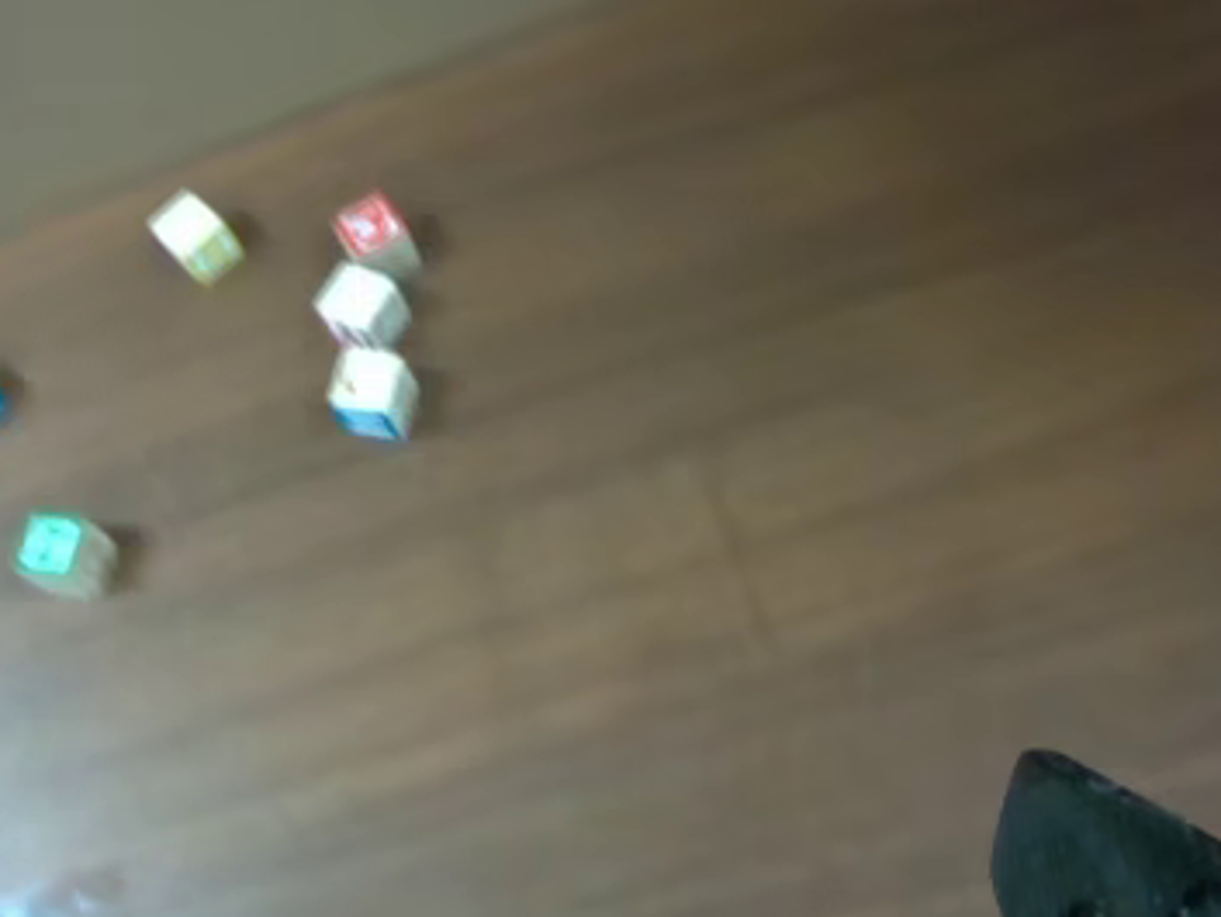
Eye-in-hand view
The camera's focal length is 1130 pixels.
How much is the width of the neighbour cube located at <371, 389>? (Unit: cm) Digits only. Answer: 4.1
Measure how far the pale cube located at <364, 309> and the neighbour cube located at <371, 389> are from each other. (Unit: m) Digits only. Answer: 0.045
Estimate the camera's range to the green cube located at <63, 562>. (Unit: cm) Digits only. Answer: 51.9
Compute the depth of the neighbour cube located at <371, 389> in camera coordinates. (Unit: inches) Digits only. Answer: 20.8
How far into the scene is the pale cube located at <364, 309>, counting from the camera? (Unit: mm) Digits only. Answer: 551
